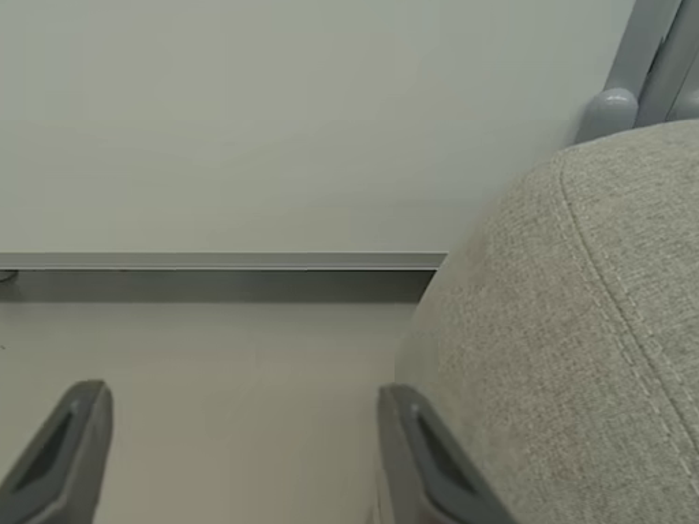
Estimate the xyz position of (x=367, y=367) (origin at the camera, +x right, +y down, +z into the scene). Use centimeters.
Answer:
(1.7, 10.0, 63.5)

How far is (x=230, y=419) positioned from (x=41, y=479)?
1.657 ft

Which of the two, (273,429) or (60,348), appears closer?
(273,429)

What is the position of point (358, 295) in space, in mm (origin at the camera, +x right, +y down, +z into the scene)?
(8, 36, 715)

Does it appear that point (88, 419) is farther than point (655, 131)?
No

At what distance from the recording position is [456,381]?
0.901ft

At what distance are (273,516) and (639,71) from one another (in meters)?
0.439

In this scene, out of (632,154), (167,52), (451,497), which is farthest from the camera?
(167,52)

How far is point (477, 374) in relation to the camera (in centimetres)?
26.3

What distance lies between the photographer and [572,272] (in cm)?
25.1

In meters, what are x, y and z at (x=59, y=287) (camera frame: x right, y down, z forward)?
(-0.310, 0.024, 0.682)

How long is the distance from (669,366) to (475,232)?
5.02 inches

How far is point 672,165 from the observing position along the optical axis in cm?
27.6

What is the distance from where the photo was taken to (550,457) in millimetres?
213

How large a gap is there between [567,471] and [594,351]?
0.039 metres

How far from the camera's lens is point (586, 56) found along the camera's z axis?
1.833ft

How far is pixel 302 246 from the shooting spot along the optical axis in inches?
25.00

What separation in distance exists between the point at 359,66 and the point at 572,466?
396 millimetres

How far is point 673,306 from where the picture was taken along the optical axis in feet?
0.722

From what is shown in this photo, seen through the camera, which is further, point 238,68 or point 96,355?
point 96,355

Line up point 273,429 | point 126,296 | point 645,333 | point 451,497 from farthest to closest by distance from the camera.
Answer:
point 126,296, point 273,429, point 645,333, point 451,497

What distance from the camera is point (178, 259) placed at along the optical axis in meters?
0.625

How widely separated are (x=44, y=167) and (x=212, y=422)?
0.265 m
